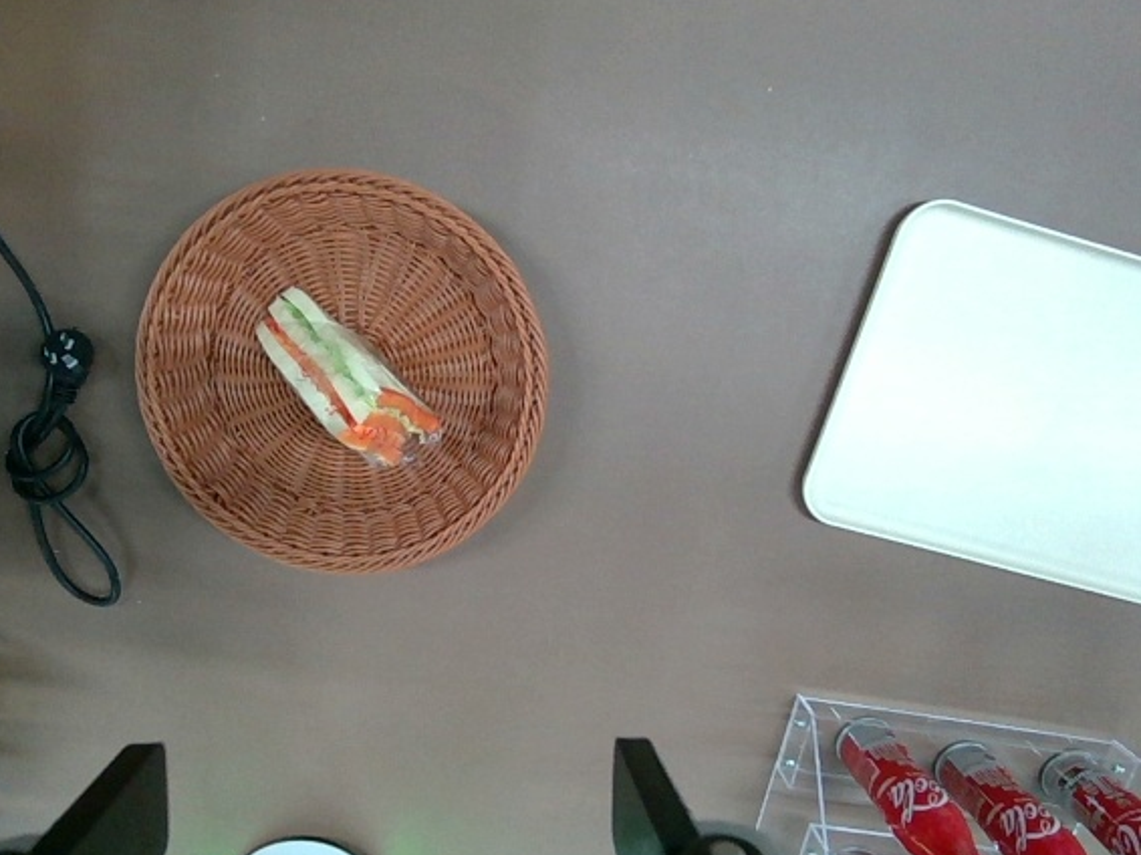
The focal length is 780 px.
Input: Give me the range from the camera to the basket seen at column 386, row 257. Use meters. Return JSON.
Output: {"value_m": 0.578}
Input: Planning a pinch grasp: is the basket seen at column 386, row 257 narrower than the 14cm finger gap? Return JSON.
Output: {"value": false}
